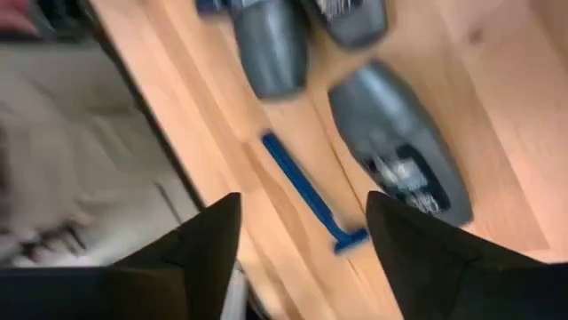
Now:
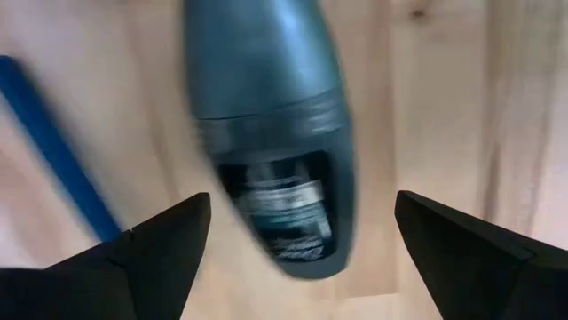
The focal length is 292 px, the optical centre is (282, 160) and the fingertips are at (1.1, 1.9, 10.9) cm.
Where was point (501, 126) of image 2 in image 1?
out of view
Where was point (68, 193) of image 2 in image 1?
[300, 193]
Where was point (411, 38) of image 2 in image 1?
[476, 56]
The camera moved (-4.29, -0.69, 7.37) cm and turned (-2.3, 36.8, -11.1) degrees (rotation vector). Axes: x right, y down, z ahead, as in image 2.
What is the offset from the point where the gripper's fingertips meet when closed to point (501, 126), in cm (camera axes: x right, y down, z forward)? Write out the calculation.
In image 1: out of view, so can't triangulate
Depth ≈ 10.8 cm
Right of the camera = (x - centre x) × depth / focal length = (501 - 282) × 10.8 / 292 = 8.1 cm
Down from the camera = (y - centre y) × depth / focal length = (126 - 160) × 10.8 / 292 = -1.3 cm
Offset = (right, down, depth) - fingertips = (8.1, -1.3, 10.8) - (1.1, 1.9, 10.9) = (7.0, -3.2, -0.1) cm
Would closing now pinch that exact spot? no
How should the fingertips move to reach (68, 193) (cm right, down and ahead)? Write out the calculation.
In image 1: (300, 193)
Lens distortion: small
Corrected for the turn = (300, 193) rotated by (2.3, -36.8, 11.1) degrees = (85, 168)
Parallax in y = 168 - 193 = -25 px
Pixels from centre = 168 - 160 = 8 px
Depth = (focal length × move down - pixels from centre × move ahead) / parallax = (292 × (-0.69) - 8 × 7.37) / (-25) = (-201.48 - 58.96) / (-25) = -260.44 / (-25) = 10.4 cm
Right of the camera = (x - centre x) × depth / focal length = (68 - 282) × 10.4 / 292 = -7.6 cm
Down from the camera = (y - centre y) × depth / focal length = (193 - 160) × 10.4 / 292 = 1.2 cm
Offset = (right, down, depth) - fingertips = (-7.6, 1.2, 10.4) - (1.1, 1.9, 10.9) = (-8.7, -0.7, -0.5) cm
Would closing now pinch that exact spot? no
